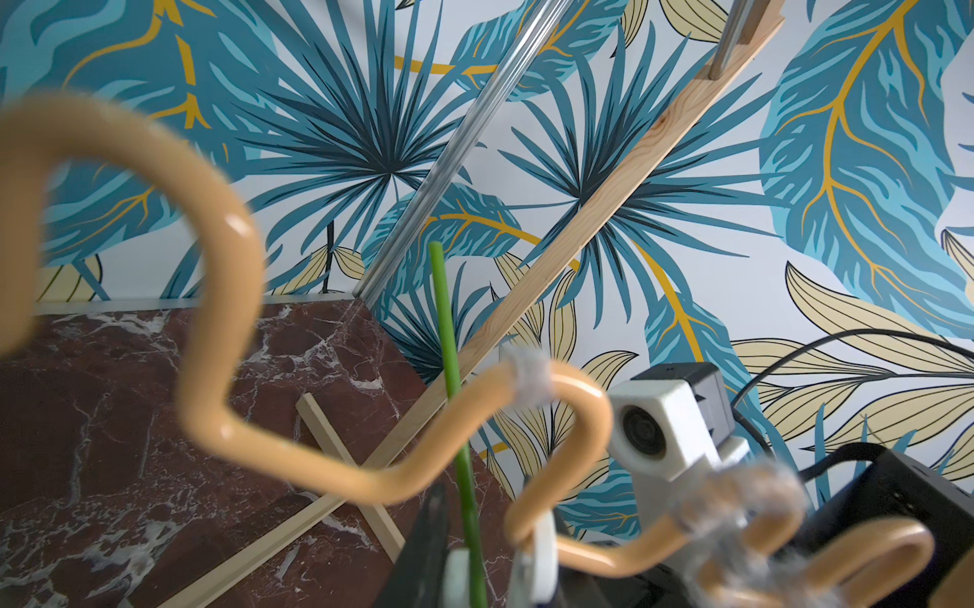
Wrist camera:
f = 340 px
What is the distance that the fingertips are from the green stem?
Approx. 5 mm.

